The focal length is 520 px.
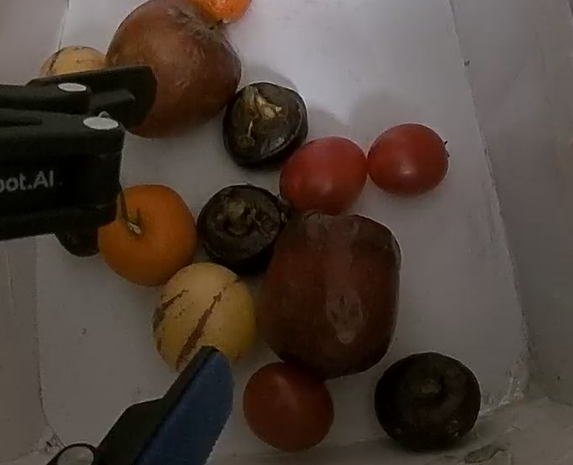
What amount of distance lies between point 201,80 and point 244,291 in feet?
0.291

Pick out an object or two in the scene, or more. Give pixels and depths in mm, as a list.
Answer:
- dark red pear (331,291): 184 mm
- dark fruit (426,401): 185 mm
- tomato (287,405): 193 mm

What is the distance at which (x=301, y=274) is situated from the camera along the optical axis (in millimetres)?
190

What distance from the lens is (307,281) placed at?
0.619 ft

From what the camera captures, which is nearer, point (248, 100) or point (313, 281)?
point (313, 281)

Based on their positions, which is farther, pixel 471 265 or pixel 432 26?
pixel 432 26

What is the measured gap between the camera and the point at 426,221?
22.7cm

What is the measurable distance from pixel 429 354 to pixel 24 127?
164mm

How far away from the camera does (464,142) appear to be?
0.764 ft

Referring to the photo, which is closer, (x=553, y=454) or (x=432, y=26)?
(x=553, y=454)

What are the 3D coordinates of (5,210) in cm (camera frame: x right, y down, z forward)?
(-5.7, -0.4, 9.3)

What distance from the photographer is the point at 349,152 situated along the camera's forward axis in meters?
0.219

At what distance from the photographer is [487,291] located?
21.4 cm

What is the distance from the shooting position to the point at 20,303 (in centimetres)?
23.7

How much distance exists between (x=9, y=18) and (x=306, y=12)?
0.549ft

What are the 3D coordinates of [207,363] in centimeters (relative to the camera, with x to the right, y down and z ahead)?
(-1.7, 2.6, 10.3)

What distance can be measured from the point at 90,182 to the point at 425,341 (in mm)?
163

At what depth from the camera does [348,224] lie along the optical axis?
19.5 centimetres
